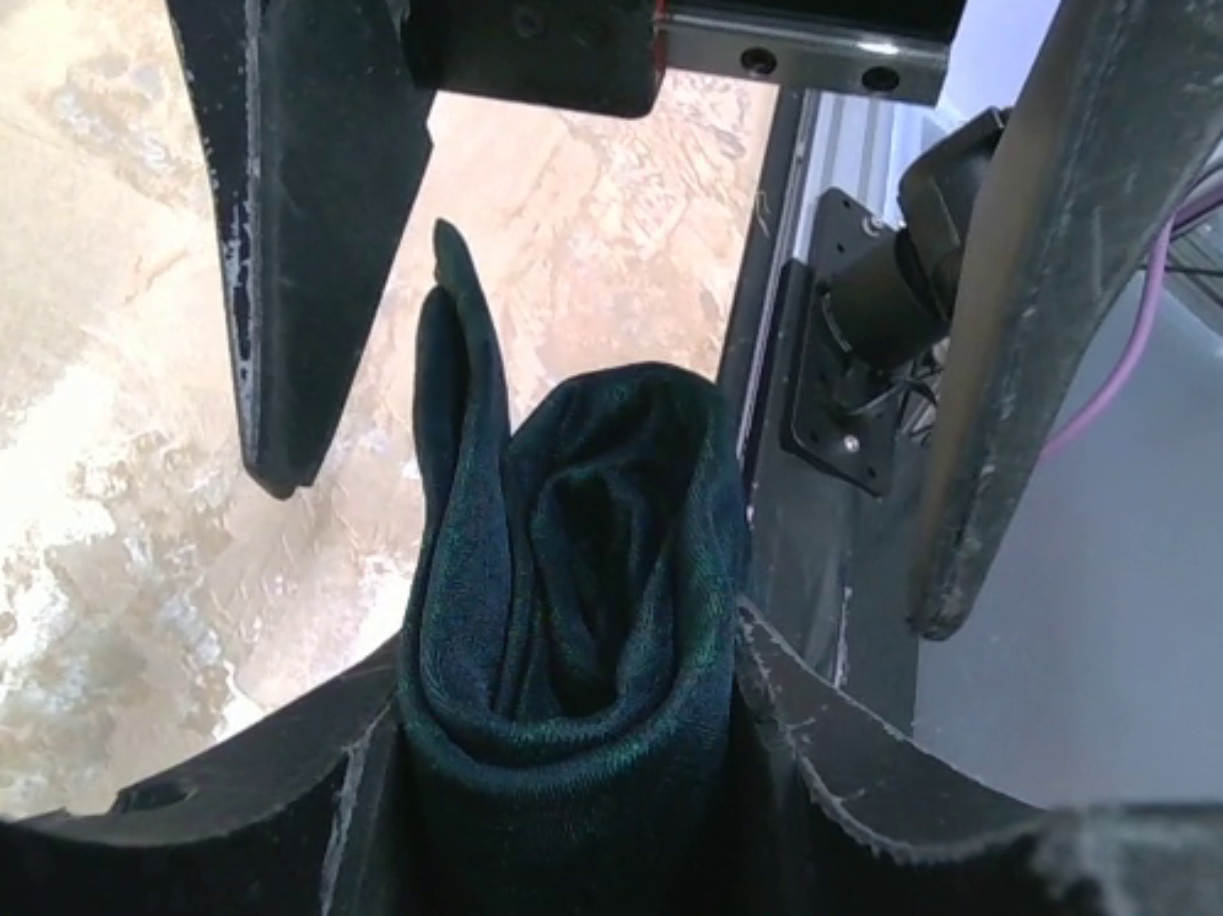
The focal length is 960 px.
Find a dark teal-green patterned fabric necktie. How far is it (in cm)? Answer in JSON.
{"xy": [568, 634], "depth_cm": 11.4}
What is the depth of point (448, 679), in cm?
10.3
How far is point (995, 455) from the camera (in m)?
0.11
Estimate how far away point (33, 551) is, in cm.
28.4
